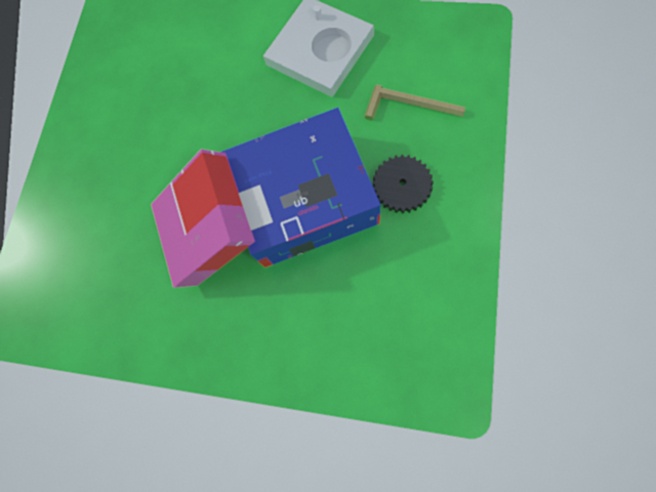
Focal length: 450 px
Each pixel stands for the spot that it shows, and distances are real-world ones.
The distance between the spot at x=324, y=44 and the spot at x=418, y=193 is 0.181 meters.
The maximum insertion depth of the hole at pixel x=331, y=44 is 0.011 meters.
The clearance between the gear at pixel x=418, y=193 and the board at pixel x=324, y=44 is 0.085 meters.
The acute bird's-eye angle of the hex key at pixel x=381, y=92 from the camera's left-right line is 19°.
